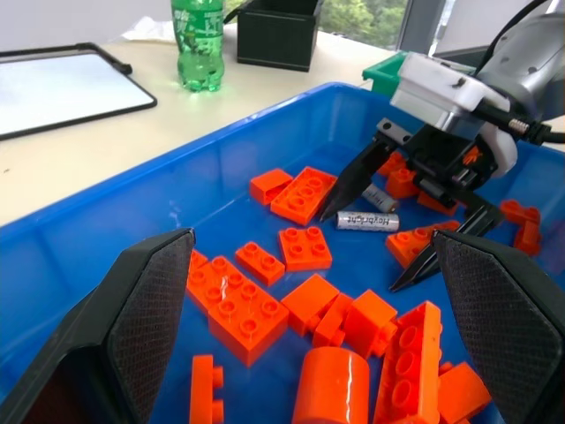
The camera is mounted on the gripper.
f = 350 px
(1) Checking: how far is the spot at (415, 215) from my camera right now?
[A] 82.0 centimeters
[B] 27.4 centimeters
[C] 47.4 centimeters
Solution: [B] 27.4 centimeters
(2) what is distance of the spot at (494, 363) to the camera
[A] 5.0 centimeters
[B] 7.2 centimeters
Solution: [B] 7.2 centimeters
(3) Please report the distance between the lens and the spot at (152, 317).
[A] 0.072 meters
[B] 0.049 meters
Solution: [A] 0.072 meters
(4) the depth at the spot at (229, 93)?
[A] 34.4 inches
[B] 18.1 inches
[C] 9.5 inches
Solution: [B] 18.1 inches
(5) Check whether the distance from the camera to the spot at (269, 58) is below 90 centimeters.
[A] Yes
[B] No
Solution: [A] Yes
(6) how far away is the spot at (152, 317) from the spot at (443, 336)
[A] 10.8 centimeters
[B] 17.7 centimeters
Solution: [B] 17.7 centimeters
